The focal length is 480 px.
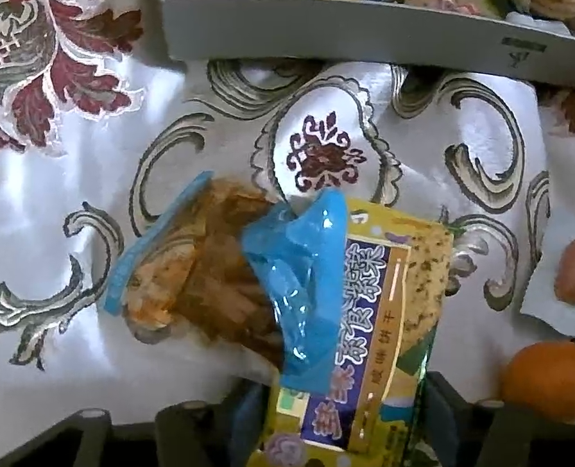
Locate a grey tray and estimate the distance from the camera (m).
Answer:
(403,43), 0.207 m

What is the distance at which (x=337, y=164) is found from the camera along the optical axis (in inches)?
7.75

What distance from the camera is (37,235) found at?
0.175 m

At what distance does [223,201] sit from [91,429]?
0.101m

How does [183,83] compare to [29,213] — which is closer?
[29,213]

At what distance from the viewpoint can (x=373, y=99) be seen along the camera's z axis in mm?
218

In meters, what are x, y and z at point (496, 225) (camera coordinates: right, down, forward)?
(0.087, -0.004, 0.186)

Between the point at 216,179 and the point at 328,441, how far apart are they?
109 millimetres

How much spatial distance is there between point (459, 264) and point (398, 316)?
0.042 metres

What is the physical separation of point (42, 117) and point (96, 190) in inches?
1.80

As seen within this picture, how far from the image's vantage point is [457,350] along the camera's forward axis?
0.560 ft

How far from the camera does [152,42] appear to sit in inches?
8.87

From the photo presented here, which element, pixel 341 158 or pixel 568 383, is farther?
pixel 341 158

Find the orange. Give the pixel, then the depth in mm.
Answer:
(552,375), 147 mm

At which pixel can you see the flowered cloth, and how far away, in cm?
(6,36), 19.2 cm

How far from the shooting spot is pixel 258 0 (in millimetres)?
191

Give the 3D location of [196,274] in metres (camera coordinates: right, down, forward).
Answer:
(-0.031, 0.014, 0.160)

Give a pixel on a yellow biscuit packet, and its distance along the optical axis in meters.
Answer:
[378, 338], 0.153 meters

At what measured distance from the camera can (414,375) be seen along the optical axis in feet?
0.483

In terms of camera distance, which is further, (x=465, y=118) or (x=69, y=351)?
(x=465, y=118)

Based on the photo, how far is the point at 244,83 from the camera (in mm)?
232
